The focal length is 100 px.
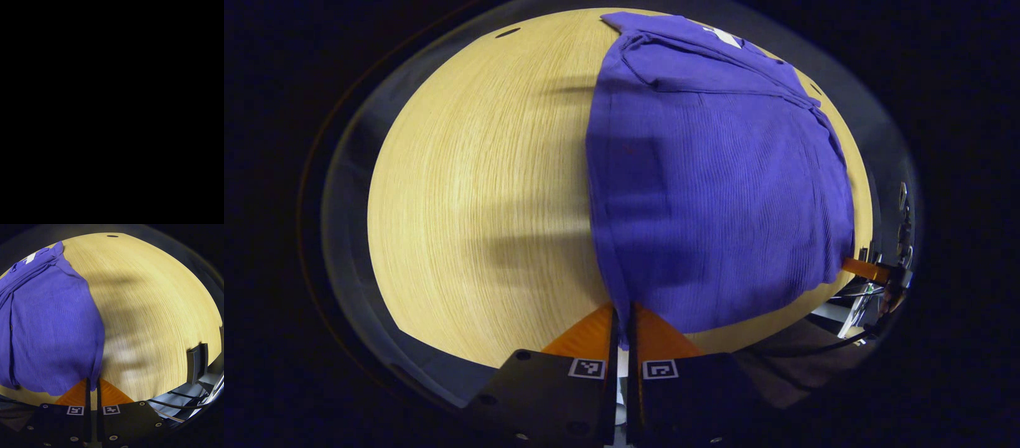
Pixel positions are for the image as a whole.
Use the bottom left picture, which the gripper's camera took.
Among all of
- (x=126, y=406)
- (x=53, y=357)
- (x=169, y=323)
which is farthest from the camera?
(x=169, y=323)

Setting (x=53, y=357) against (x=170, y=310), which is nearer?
(x=53, y=357)

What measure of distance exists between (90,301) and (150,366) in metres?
0.15

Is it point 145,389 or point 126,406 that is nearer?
point 126,406

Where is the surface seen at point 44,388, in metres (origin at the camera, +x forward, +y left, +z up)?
(0.115, 0.105, -0.099)

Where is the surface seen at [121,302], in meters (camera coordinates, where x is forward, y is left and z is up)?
(0.153, -0.017, 0.061)

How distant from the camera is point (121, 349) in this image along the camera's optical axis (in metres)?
0.14

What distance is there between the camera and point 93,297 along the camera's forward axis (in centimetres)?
15.3

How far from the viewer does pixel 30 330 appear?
0.420ft

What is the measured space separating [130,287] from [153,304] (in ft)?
0.17

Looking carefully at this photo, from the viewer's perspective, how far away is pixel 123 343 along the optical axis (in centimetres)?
14.3

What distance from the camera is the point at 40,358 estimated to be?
12.3 cm

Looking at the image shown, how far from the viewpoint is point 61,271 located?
0.15 metres

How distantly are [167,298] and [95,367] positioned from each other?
0.18m

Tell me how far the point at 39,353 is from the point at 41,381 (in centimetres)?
5.6

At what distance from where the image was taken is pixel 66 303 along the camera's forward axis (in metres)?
0.14

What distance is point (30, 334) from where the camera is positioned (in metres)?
0.13

